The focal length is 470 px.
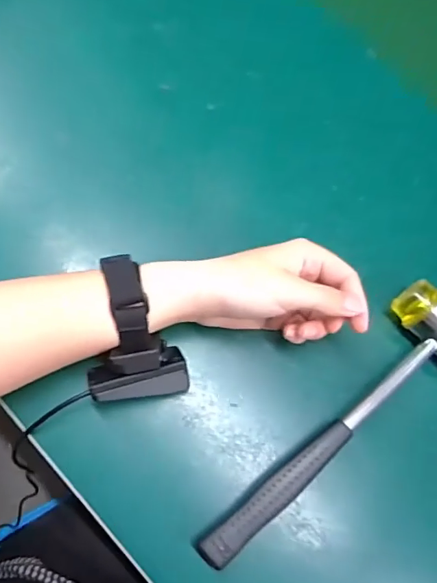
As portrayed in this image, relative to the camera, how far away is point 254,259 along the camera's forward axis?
0.331 metres

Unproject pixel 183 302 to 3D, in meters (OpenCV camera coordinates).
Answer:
(-0.024, 0.009, 0.314)

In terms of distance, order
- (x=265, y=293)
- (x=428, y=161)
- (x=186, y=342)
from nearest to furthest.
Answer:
(x=265, y=293)
(x=186, y=342)
(x=428, y=161)

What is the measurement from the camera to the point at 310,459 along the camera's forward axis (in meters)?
0.320

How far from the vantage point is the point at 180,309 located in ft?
1.037

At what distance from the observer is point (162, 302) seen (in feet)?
1.025

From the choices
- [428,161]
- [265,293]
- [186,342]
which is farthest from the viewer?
[428,161]

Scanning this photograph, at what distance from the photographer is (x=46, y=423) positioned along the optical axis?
325mm

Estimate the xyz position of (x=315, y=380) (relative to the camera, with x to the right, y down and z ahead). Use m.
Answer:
(0.075, 0.072, 0.366)

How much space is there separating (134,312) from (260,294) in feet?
0.274

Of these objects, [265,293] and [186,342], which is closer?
[265,293]

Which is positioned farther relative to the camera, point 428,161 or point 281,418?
point 428,161

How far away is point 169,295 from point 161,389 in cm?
7.4

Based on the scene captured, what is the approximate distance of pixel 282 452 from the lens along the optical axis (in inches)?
13.48

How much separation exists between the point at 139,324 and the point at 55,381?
3.40 inches

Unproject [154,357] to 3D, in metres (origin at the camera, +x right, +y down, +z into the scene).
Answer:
(-0.044, 0.046, 0.310)

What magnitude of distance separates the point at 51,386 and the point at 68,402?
0.060 feet

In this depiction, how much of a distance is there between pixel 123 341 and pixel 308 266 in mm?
137

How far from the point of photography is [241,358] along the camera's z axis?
361mm

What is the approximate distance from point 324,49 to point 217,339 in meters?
0.283

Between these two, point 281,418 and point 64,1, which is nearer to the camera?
point 281,418

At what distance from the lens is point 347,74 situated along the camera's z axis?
45.6cm

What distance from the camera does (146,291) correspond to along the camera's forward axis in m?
0.311
